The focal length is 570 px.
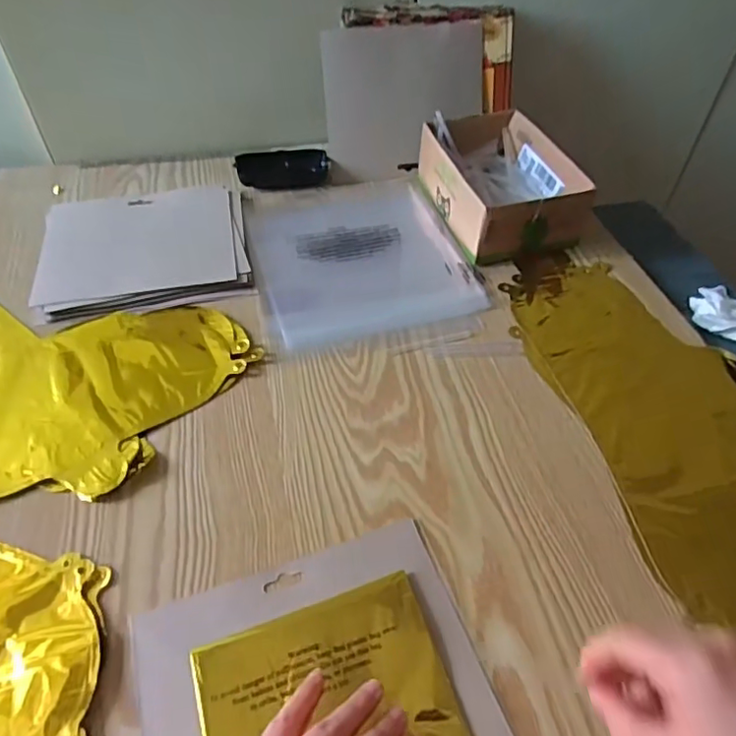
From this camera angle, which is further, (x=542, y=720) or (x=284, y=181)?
(x=284, y=181)

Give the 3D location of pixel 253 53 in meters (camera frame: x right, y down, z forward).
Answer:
(-0.148, -0.407, 0.738)

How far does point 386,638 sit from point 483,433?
17.9 cm

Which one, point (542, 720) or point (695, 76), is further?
point (695, 76)

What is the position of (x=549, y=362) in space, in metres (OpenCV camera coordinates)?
(0.163, -0.005, 0.512)

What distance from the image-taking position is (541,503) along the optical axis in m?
0.42

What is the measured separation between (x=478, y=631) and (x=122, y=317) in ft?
1.36

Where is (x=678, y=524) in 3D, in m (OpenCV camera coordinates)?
(0.222, 0.112, 0.408)

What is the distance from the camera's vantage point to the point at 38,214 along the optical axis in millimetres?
649

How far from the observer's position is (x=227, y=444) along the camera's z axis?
453 mm

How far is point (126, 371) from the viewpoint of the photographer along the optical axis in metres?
0.49

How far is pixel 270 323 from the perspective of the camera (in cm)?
54.3

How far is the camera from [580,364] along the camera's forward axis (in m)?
0.51

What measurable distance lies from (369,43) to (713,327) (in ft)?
1.61

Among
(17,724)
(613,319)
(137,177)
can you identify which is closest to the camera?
(17,724)

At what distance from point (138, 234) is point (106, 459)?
30.7 cm

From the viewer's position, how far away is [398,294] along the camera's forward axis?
0.57m

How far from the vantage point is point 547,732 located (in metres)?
0.32

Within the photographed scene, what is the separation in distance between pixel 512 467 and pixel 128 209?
1.676ft

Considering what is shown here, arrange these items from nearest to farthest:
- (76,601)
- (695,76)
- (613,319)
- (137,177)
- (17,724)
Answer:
(17,724) < (76,601) < (613,319) < (137,177) < (695,76)

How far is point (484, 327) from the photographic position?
541 mm

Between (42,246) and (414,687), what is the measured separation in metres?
0.55

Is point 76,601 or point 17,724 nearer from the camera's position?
point 17,724
